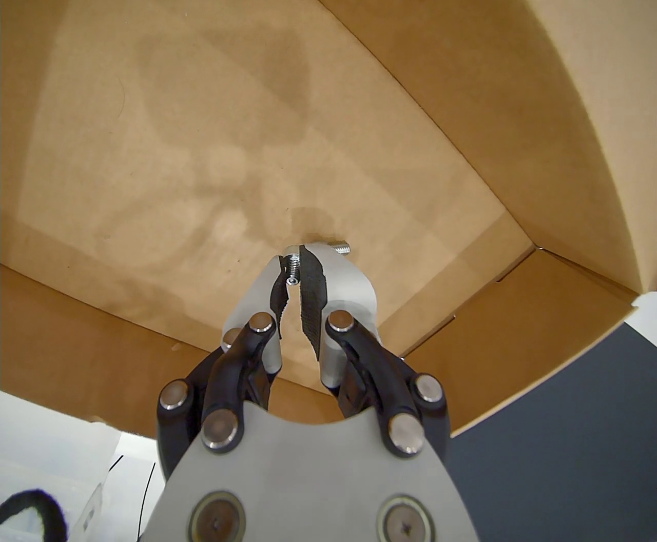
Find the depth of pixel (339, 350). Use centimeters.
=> 8.4 centimeters
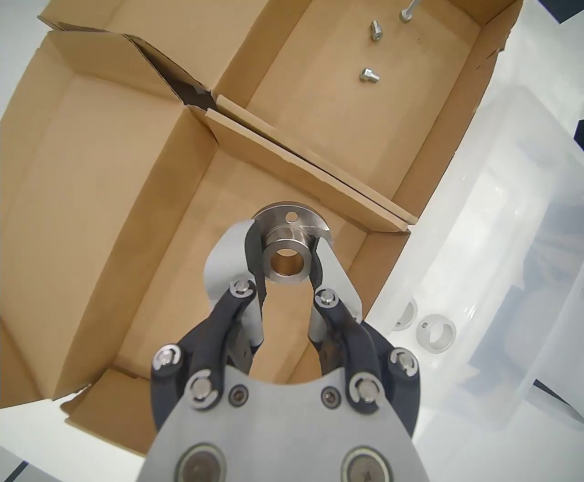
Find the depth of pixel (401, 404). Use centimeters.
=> 6.2 centimeters
